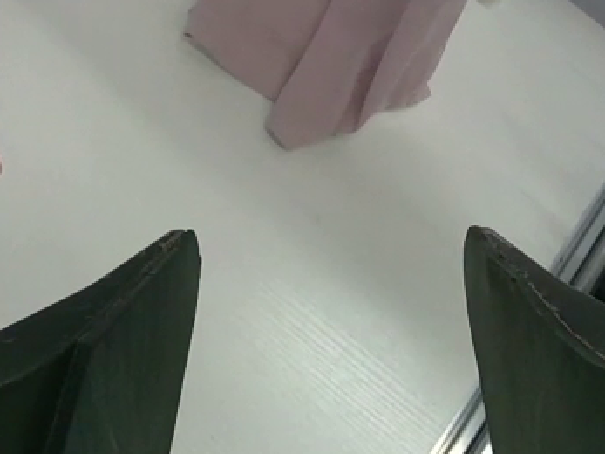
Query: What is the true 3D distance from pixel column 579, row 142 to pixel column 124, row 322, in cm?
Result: The actual distance between pixel column 579, row 142 and pixel column 124, row 322 is close to 61.0 centimetres.
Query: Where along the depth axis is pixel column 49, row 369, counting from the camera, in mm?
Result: Pixel column 49, row 369 sits 79 millimetres from the camera.
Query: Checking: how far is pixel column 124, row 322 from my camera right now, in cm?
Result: The camera is separated from pixel column 124, row 322 by 10.2 centimetres.
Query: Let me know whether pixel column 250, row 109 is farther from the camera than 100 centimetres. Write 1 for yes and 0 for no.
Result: 0
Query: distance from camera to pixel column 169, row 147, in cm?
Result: From where the picture was taken, pixel column 169, row 147 is about 53.8 centimetres away.
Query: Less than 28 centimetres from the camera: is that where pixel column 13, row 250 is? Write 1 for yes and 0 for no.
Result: 0
